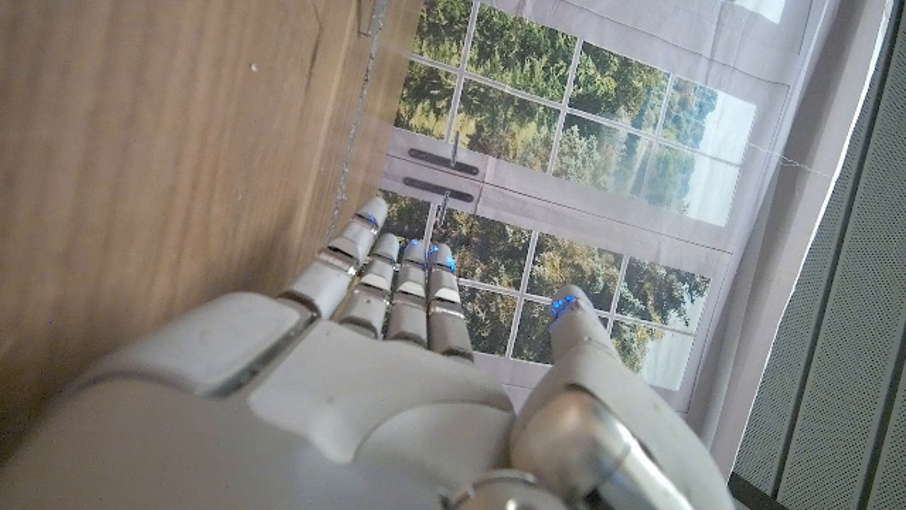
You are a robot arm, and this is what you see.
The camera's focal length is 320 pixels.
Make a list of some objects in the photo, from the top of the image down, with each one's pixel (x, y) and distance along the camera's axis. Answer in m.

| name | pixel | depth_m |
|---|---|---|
| window print curtain | [627, 153] | 0.607 |
| gray perforated panel | [759, 458] | 1.177 |

